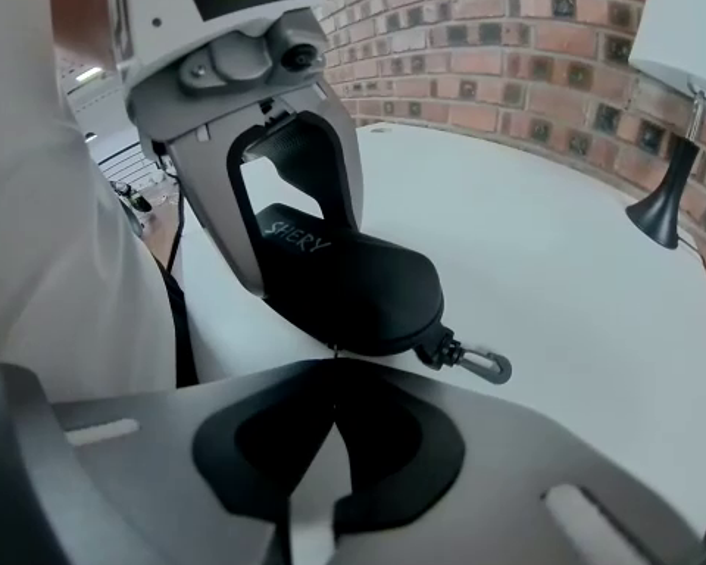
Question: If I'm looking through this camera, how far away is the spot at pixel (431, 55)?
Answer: approx. 34.6 cm

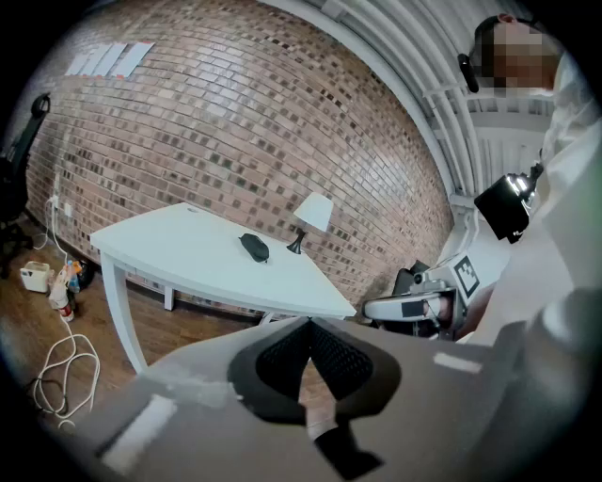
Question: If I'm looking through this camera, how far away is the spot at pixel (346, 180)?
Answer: approx. 93.2 cm

